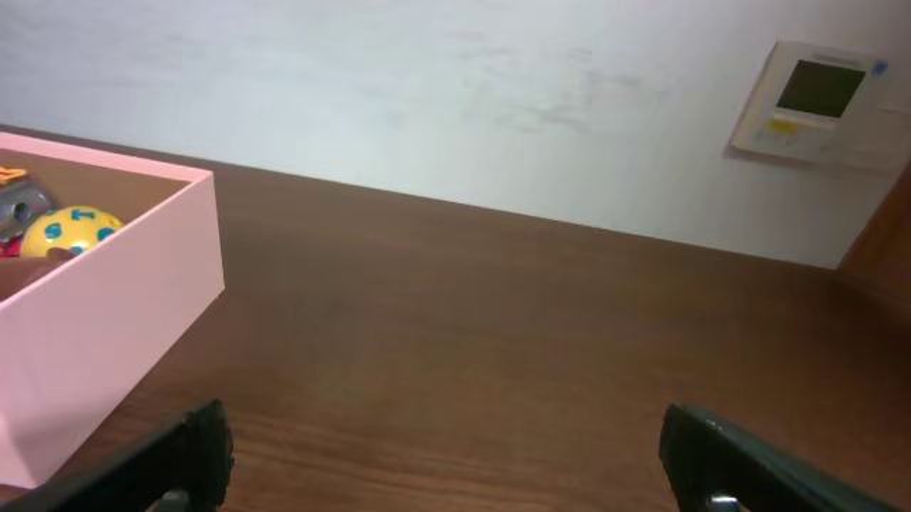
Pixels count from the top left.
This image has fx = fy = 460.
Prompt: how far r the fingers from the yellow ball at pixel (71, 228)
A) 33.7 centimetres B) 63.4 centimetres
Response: A) 33.7 centimetres

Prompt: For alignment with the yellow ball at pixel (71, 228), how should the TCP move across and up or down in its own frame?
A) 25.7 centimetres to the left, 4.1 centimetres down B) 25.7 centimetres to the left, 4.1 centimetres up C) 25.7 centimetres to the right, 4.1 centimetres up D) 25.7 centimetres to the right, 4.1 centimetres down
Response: A) 25.7 centimetres to the left, 4.1 centimetres down

